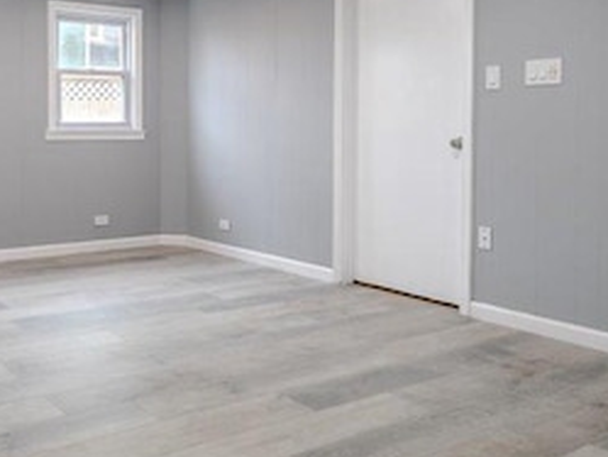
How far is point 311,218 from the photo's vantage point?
18.5 ft

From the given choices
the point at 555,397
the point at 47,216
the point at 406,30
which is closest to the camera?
the point at 555,397

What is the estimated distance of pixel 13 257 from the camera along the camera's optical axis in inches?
226

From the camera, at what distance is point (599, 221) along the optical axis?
4.12 m

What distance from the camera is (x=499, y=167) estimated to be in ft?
14.7

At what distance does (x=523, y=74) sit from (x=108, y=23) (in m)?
3.67

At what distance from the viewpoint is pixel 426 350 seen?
3.97 m

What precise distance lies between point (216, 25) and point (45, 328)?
339cm

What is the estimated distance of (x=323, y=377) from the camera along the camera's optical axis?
3.46 m

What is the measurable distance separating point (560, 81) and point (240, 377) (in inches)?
91.0

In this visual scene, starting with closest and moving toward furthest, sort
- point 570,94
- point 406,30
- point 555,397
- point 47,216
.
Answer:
point 555,397
point 570,94
point 406,30
point 47,216

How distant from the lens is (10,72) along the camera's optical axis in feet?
18.2

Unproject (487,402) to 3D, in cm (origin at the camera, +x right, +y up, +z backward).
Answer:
(70, -68, -332)

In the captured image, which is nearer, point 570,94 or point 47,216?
point 570,94

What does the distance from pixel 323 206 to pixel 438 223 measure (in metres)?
0.92

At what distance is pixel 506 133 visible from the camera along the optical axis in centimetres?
443

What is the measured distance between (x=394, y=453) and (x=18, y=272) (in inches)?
138

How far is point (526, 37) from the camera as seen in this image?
14.0 ft

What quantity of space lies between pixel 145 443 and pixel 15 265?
3387mm

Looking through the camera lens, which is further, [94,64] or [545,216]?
[94,64]

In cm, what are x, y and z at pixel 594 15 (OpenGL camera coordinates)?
(143, 110, -401)

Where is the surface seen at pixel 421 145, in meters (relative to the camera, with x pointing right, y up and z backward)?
(0.72, 0.56, -4.98)

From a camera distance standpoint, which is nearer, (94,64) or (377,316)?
(377,316)
